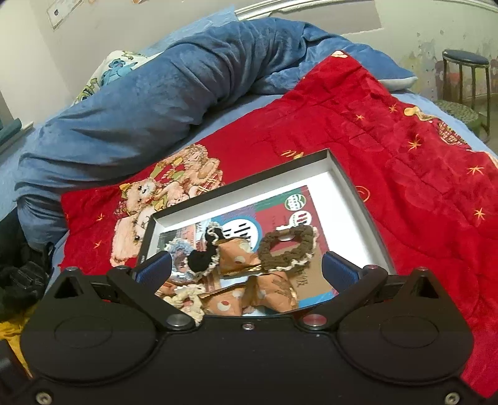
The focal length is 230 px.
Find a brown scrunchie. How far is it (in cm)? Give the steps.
Position in the image: (305, 234)
Opposite edges: (257, 254), (314, 241)
Span in pixels = √((314 − 257)² + (254 − 241)²) = 58 px
True span ≈ 6.8 cm
Depth = focal length × true span / span in pixels = 230 × 6.8 / 58 = 27.0 cm
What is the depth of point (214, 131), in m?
0.668
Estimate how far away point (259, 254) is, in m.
0.267
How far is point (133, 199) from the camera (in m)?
0.537
